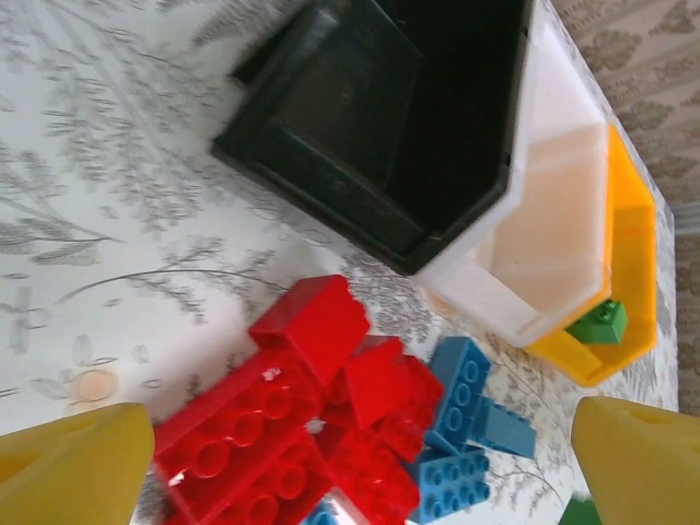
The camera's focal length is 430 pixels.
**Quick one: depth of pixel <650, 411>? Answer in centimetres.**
8.1 centimetres

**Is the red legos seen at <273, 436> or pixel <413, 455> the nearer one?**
the red legos seen at <273, 436>

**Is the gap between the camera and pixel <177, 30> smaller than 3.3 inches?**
no

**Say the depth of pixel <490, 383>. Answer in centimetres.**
31.6 centimetres

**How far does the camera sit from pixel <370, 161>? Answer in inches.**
10.0 inches

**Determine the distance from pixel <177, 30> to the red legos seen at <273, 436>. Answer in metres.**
0.178 metres

